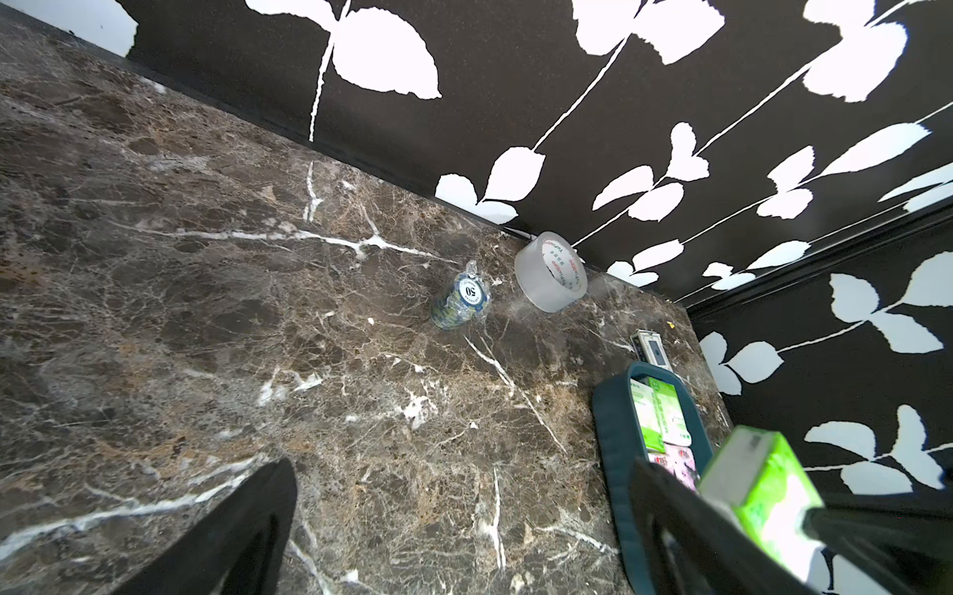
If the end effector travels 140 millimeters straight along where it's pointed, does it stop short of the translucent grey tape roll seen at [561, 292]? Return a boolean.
True
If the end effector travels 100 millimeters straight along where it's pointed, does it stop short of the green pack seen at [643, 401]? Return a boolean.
True
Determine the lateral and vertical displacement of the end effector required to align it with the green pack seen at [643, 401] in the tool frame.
Shift 0.212 meters right and 0.208 meters down.
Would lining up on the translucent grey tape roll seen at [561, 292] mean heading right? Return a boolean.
True
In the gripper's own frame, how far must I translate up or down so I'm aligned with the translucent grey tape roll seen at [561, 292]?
Move 0.114 meters down.
